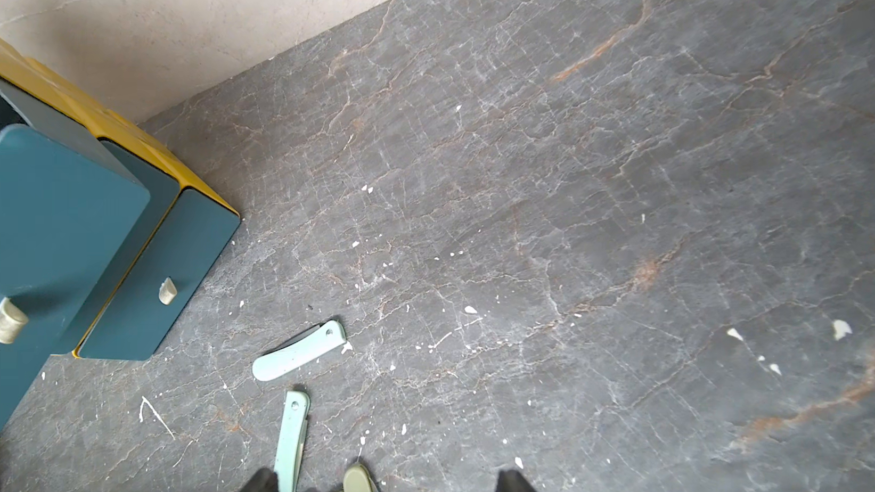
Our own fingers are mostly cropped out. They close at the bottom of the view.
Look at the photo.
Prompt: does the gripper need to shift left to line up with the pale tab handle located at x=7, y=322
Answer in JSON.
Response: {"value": true}

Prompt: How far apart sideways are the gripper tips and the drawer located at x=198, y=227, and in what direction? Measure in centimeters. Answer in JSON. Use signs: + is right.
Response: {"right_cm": -19.5}

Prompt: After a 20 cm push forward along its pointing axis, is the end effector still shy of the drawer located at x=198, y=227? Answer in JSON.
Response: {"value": true}

